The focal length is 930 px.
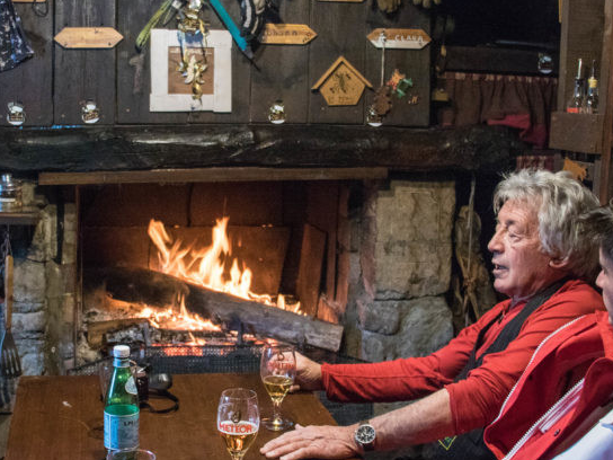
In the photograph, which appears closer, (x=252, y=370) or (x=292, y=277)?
(x=252, y=370)

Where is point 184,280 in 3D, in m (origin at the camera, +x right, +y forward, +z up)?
(-0.74, 5.59, -0.30)

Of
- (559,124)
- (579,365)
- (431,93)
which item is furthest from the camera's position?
(431,93)

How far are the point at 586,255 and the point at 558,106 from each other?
179cm

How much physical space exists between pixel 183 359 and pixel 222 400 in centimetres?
274

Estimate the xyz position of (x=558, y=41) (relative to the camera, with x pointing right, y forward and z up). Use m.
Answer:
(1.57, 5.95, 1.18)

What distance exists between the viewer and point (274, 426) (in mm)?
2698

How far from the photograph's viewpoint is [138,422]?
2.36 meters

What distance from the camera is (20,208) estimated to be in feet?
15.0

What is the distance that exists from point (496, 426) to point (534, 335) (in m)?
0.38

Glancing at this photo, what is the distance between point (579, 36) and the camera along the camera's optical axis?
15.1ft

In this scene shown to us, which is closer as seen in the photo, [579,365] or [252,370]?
[579,365]

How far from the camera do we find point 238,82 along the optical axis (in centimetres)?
489

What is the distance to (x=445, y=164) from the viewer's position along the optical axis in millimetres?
5078

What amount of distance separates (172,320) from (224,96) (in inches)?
54.3

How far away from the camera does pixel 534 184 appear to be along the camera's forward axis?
3.01 metres

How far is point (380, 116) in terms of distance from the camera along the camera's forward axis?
5.05 meters

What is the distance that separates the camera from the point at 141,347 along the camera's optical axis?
496cm

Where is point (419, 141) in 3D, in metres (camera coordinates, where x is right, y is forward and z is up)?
(0.60, 5.00, 0.47)

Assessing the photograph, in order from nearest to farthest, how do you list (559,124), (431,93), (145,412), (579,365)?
(579,365), (145,412), (559,124), (431,93)

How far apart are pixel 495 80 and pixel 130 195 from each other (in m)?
2.27

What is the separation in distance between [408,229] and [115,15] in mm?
1943

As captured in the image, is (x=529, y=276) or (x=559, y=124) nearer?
(x=529, y=276)
